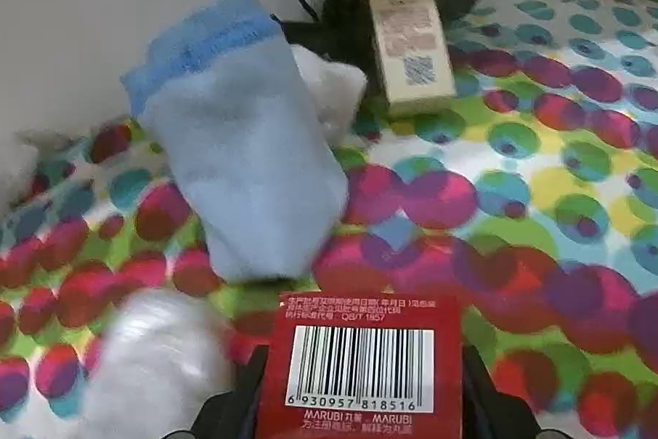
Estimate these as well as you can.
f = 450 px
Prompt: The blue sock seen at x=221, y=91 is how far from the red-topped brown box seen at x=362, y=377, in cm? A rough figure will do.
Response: 9 centimeters

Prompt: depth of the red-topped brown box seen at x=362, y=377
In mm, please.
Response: 93 millimeters

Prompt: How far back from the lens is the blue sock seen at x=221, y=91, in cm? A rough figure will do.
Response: 13 centimeters

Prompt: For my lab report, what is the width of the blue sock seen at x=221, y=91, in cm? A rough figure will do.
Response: 5 centimeters

